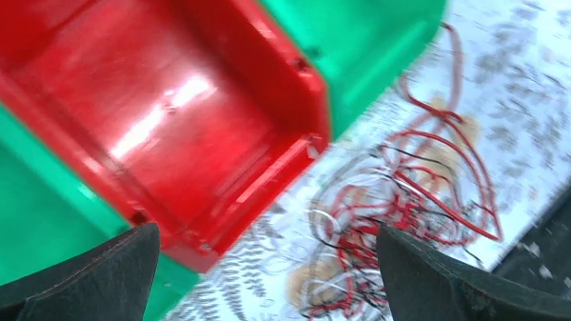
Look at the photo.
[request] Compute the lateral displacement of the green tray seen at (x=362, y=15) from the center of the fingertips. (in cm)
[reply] right 7.0 cm
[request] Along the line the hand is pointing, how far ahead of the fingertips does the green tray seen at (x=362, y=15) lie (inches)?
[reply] 8.0 in
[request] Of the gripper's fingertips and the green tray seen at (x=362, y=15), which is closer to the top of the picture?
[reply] the green tray seen at (x=362, y=15)
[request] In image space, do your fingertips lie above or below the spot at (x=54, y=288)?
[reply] above
